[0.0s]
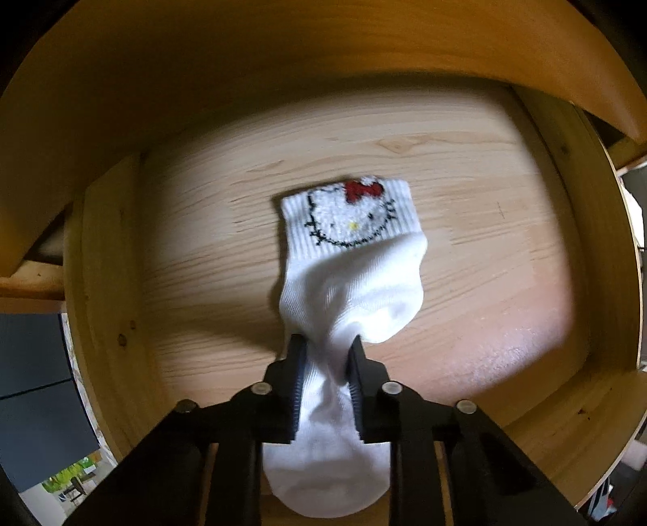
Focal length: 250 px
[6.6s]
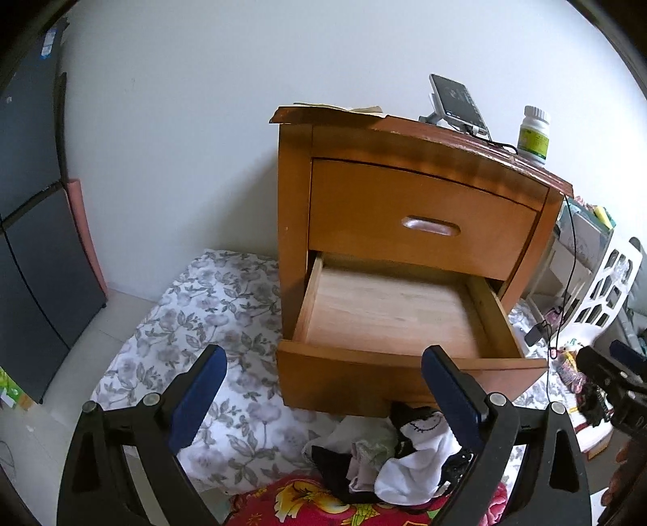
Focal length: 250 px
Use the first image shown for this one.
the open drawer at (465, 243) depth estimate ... 11.1 cm.
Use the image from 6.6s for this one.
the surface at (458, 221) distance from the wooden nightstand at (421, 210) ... 6.5 cm.
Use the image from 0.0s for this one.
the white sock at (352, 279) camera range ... 10.1 cm.
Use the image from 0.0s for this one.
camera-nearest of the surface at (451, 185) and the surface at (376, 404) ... The surface at (376, 404).
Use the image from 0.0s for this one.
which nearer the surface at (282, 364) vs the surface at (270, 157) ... The surface at (282, 364).
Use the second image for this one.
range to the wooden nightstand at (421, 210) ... 33.3 cm.
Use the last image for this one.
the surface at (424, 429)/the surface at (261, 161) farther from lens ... The surface at (261, 161).
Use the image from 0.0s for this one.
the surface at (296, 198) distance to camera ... 10.9 cm.
